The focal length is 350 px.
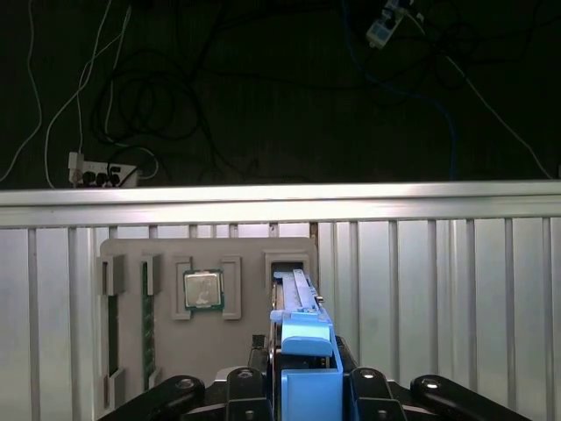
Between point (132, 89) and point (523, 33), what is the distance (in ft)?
4.483

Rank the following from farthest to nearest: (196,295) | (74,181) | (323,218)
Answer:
1. (74,181)
2. (323,218)
3. (196,295)

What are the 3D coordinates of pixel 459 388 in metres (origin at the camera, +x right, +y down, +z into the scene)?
(0.055, 0.053, 0.106)

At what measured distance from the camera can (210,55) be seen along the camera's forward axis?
3.846 ft

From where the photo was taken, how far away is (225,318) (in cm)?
32.5

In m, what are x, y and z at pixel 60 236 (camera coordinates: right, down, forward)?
(-0.217, 0.021, 0.339)

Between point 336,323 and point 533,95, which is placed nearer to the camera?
point 336,323

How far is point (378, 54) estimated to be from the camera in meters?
1.182

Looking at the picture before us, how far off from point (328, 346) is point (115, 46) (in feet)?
4.444

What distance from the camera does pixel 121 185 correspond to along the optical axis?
115.3 cm

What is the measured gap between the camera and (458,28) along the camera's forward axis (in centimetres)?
118.4

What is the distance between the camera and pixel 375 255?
34.7 centimetres

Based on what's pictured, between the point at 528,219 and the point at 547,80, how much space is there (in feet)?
3.904

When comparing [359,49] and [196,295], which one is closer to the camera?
[196,295]

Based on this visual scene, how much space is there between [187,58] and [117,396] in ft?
3.678

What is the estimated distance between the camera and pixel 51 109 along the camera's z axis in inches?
46.30

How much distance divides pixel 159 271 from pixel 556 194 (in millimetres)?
404

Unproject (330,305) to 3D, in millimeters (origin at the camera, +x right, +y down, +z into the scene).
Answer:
(49, 88, 337)

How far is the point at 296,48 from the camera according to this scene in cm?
117.5

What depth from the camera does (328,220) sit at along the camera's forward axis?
1.138 feet

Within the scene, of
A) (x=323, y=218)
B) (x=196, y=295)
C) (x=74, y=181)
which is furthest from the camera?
(x=74, y=181)

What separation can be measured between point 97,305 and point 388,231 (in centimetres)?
29.8

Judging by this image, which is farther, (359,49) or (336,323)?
(359,49)
